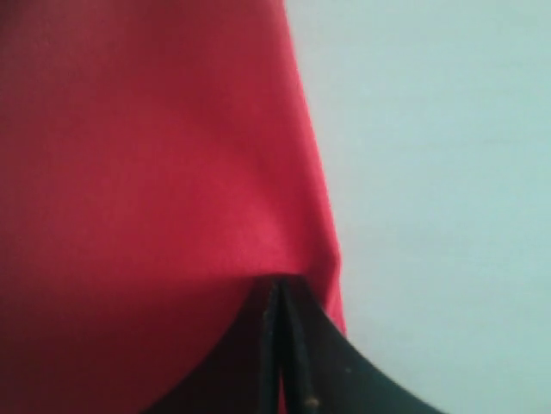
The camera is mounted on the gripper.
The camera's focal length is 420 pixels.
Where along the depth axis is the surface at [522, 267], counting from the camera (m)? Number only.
0.124
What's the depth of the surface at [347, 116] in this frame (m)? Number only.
0.132
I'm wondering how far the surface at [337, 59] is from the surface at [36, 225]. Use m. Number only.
0.100
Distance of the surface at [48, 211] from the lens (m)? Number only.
0.119
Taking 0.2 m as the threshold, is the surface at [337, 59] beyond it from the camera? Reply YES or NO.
NO
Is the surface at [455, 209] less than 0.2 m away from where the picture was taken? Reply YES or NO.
YES
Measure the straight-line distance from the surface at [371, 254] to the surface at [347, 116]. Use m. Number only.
0.043
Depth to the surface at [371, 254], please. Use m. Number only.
0.130
